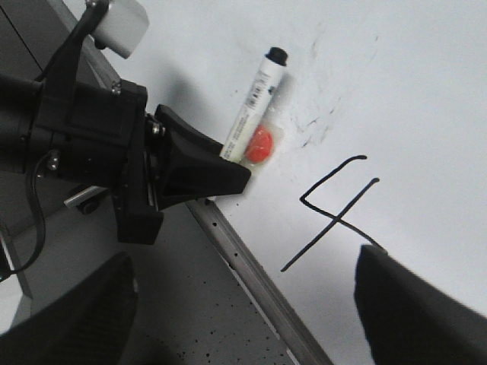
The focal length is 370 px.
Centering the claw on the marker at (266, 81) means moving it 2 centimeters right and 4 centimeters up.
